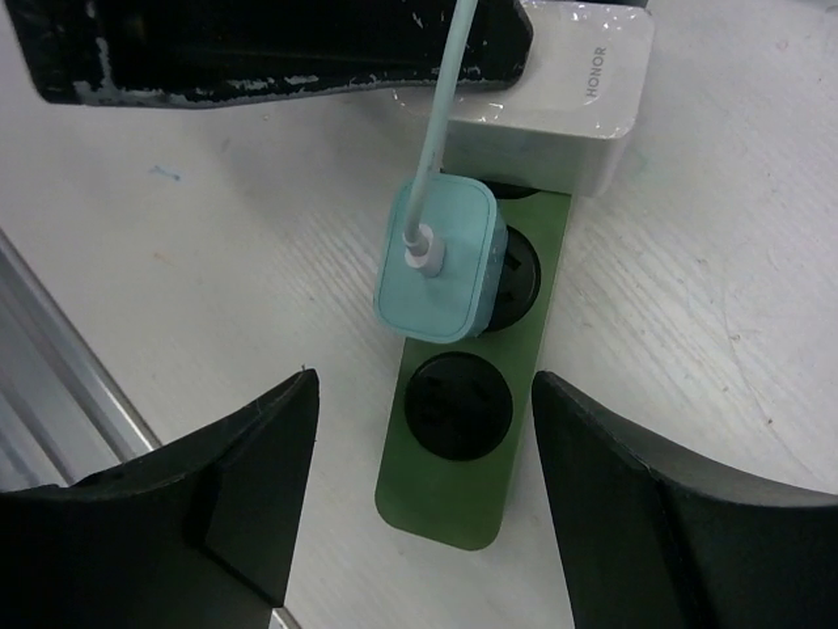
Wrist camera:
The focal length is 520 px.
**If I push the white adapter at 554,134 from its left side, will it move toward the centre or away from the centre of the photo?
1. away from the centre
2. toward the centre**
1

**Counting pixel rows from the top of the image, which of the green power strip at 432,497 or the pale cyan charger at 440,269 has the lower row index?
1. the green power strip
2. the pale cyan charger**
2

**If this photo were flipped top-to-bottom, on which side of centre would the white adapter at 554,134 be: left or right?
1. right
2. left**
1

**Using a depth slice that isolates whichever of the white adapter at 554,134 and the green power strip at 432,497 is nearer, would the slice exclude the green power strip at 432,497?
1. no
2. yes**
2

